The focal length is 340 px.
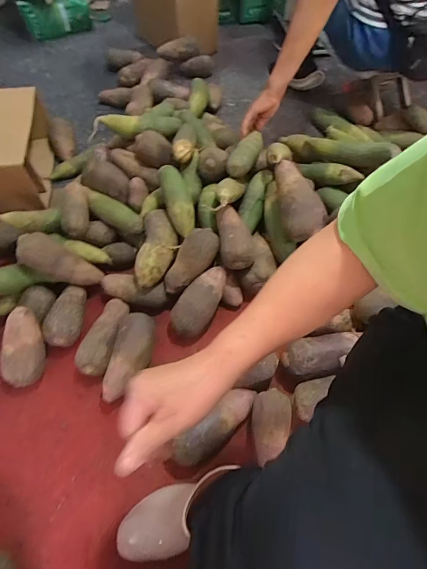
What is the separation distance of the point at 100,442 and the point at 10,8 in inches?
74.58

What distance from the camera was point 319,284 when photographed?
30.6 cm

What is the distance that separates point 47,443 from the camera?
25.58 inches

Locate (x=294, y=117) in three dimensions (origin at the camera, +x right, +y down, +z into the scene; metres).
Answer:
(0.290, -0.603, 1.223)

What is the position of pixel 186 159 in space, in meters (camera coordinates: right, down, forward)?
(-0.062, -0.296, 0.800)

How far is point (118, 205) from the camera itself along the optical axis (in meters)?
0.80

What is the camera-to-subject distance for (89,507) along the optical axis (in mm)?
587

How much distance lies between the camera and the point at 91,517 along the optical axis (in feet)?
1.90

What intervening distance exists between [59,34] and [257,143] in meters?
1.32

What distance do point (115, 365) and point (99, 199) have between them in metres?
0.41

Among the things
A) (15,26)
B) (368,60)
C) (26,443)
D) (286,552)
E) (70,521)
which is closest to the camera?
(286,552)

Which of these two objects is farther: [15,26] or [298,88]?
[15,26]

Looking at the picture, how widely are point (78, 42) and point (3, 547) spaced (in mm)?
1771

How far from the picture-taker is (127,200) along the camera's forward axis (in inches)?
33.81

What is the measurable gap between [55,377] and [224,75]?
1.18 metres

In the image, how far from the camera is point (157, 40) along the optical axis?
58.55 inches

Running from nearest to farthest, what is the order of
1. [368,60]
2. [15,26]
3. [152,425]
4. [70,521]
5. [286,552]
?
[286,552] < [152,425] < [70,521] < [368,60] < [15,26]

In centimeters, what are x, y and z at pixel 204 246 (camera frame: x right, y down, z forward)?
(-1.9, -8.2, 73.0)

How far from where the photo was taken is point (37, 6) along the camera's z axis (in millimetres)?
1388

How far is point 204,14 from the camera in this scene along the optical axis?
132.9 centimetres

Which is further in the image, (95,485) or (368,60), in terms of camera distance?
(368,60)

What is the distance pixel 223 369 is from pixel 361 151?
667mm

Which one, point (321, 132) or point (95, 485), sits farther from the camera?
point (321, 132)
